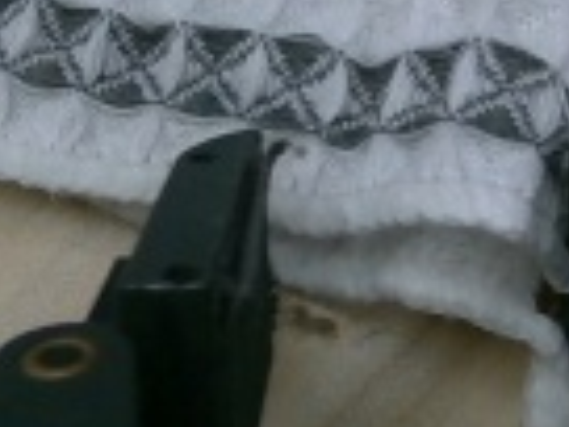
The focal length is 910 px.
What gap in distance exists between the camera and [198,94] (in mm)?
108

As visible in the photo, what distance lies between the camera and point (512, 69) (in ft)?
0.31

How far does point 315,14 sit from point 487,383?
4.9 cm

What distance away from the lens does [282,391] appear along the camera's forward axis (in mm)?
103

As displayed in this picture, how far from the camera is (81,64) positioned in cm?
11.5

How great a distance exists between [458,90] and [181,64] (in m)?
0.04

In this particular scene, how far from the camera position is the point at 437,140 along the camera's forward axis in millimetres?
92

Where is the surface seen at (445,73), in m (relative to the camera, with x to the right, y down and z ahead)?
(0.017, -0.015, 0.095)

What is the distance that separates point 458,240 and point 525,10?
0.03 meters

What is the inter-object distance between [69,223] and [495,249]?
0.171ft

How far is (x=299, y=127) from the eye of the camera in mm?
98

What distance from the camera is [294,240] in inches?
3.75

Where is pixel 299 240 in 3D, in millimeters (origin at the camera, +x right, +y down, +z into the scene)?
(2, 3, 95)

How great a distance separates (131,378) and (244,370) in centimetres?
1.5

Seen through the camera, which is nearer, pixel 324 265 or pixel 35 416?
pixel 35 416

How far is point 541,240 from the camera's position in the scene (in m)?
0.09

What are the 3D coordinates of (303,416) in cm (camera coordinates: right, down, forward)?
(0.2, 2.2, 10.2)

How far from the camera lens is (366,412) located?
0.10 meters

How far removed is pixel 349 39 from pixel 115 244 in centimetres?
3.6
